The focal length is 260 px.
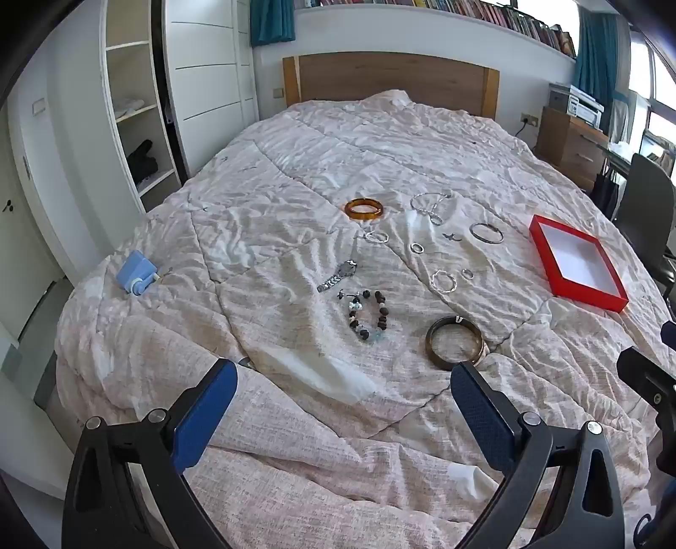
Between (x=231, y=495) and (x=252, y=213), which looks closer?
(x=231, y=495)

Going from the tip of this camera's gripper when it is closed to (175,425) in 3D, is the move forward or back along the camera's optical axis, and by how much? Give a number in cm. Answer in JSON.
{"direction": "back", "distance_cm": 7.2}

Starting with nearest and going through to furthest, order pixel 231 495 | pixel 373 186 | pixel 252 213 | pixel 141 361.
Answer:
pixel 231 495
pixel 141 361
pixel 252 213
pixel 373 186

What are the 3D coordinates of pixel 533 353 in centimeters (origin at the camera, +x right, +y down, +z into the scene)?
(24.4, 8.5, 26.2)

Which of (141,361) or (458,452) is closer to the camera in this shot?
(458,452)

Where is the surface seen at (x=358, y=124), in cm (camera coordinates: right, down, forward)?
(7.1, -76.9, 105.6)

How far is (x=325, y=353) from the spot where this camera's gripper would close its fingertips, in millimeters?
155

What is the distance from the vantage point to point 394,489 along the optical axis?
0.605 feet

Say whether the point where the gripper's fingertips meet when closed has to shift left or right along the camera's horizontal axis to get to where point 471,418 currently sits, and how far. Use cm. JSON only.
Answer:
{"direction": "right", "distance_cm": 5.1}

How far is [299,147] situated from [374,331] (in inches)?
30.69

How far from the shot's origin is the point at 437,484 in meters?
0.188

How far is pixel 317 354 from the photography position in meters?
0.280

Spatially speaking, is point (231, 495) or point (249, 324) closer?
point (231, 495)

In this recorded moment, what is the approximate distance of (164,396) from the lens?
23.0cm

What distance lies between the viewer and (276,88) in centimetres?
154.2

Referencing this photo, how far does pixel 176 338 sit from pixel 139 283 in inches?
8.84

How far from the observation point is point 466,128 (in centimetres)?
107.5

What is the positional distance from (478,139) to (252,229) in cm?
115.9

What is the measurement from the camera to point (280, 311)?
0.335 m

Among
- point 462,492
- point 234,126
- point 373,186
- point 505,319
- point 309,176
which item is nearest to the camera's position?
point 462,492

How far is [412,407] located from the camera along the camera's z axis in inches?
9.50

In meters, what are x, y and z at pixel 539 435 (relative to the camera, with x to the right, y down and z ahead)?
(0.058, 0.044, 0.051)

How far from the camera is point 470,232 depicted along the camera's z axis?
0.443 metres

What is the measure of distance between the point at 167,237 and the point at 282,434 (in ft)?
1.624

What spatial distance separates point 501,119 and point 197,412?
7.571 ft

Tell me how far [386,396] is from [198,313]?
27.5cm

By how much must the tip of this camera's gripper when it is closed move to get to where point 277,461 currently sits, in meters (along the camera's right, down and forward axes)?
(-0.060, 0.123, 0.061)
